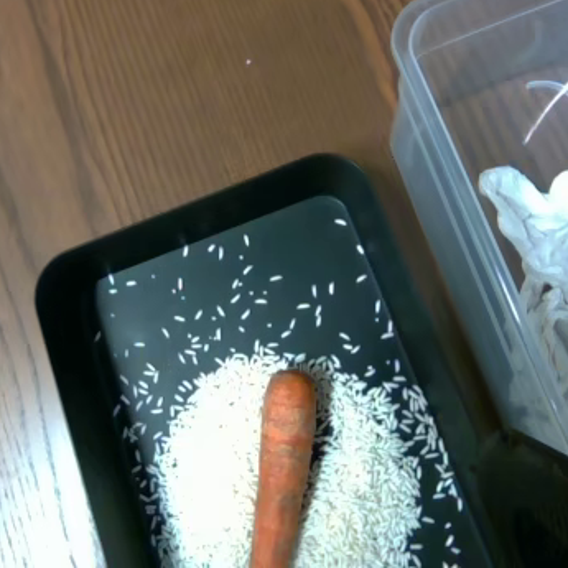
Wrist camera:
Before grasping the black tray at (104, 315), should you move the gripper right? Answer yes or no.
no
Along the tool's pointing axis, how far past the tip is the carrot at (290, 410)?
about 0.138 m
What is the depth value of the black tray?
about 0.318 m
The carrot is to the right of the end effector, true? Answer yes or no.
yes
